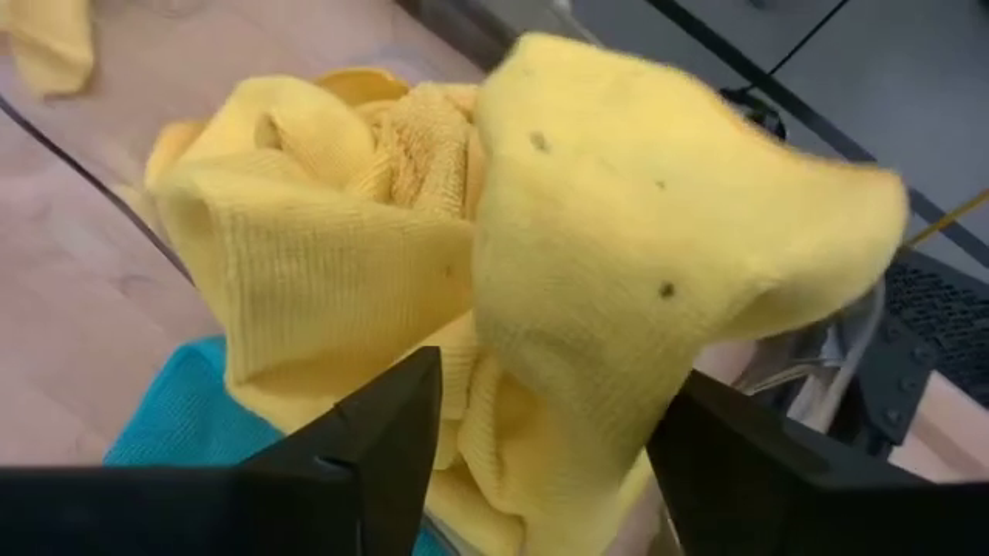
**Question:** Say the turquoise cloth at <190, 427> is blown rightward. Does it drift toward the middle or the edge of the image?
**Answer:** The middle

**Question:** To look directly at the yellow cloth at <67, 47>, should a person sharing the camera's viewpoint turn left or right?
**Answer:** Left

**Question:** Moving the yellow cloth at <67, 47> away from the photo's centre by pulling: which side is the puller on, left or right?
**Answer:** Left

